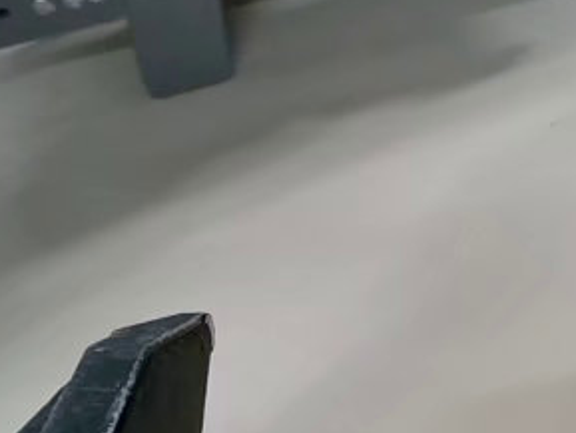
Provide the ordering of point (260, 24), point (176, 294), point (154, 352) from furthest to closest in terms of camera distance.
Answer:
point (260, 24)
point (176, 294)
point (154, 352)

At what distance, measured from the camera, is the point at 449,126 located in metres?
0.334

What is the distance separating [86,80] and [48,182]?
6.5 centimetres

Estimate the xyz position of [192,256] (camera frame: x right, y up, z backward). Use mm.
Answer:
(-35, -15, -294)

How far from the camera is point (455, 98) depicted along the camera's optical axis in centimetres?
34.7

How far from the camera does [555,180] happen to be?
1.003 ft

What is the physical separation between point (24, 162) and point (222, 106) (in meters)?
0.086

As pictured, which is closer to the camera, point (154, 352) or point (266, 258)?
point (154, 352)

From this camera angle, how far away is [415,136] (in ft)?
1.088

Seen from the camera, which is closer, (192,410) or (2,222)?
(192,410)

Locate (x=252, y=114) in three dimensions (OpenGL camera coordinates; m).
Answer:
(-0.015, 0.043, -0.349)

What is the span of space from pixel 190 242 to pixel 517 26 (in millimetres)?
195

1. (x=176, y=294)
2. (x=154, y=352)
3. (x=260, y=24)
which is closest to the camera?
(x=154, y=352)

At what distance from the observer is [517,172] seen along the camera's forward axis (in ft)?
1.022

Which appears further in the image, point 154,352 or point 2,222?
point 2,222

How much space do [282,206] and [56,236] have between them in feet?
0.282

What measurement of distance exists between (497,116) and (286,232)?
0.109 metres

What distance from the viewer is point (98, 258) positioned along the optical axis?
11.67 inches

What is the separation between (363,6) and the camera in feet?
1.313

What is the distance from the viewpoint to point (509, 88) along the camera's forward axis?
35.0 cm

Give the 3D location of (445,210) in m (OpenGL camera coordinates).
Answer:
(0.060, 0.002, -0.300)

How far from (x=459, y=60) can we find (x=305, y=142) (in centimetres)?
8.8

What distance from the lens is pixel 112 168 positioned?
0.332 m
